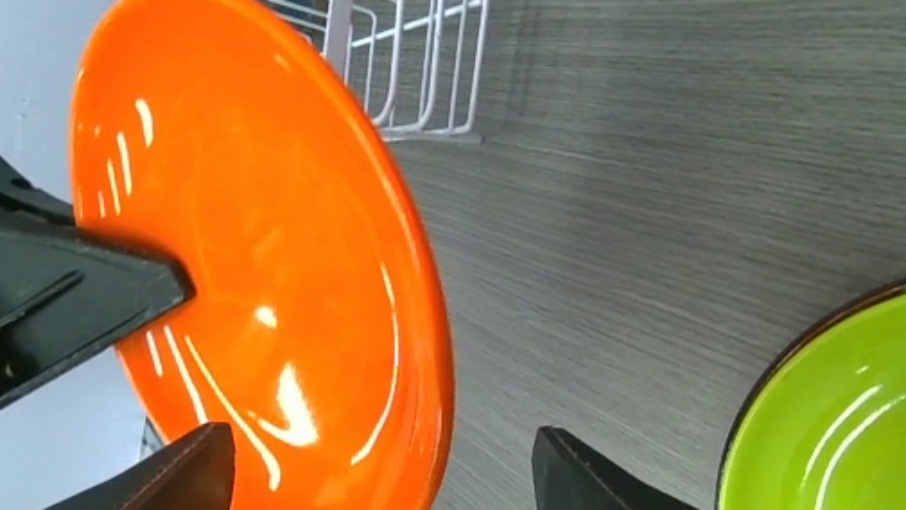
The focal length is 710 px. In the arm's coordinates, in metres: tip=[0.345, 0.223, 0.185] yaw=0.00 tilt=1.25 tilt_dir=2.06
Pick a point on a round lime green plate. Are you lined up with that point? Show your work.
Round lime green plate: pixel (844, 469)
Where the gripper would land if lowered straight down: (413, 436)
Offset right in the image: about 0.026 m
Offset up in the image: about -0.009 m
Image right, in the arm's axes = (cos(yaw), sin(yaw)) = (cos(0.00), sin(0.00)) = (1.000, 0.000)
Image up, in the arm's axes = (-sin(yaw), cos(yaw)) = (0.000, 1.000)
Move = offset right * image right + offset up * image up = 0.026 * (1.000, 0.000) + (-0.009) * (0.000, 1.000) = (0.026, -0.009) m
New position = tip + move = (0.345, 0.223) + (0.026, -0.009) = (0.371, 0.214) m
Length of the move = sqrt(0.026^2 + (-0.009)^2) = 0.028 m
Lined up (within 0.02 m)? 0.028 >= 0.02, so no
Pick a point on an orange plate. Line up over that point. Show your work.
Orange plate: pixel (225, 155)
Where the gripper would land if lowered straight down: (413, 436)
Offset right in the image: about -0.048 m
Offset up in the image: about 0.074 m
Image right, in the arm's axes = (cos(yaw), sin(yaw)) = (cos(0.00), sin(0.00)) = (1.000, 0.000)
Image up, in the arm's axes = (-sin(yaw), cos(yaw)) = (0.000, 1.000)
Move = offset right * image right + offset up * image up = -0.048 * (1.000, 0.000) + 0.074 * (0.000, 1.000) = (-0.048, 0.074) m
New position = tip + move = (0.345, 0.223) + (-0.048, 0.074) = (0.297, 0.297) m
Length of the move = sqrt((-0.048)^2 + 0.074^2) = 0.088 m
Lined up before moving (within 0.02 m)? 0.088 >= 0.02, so no
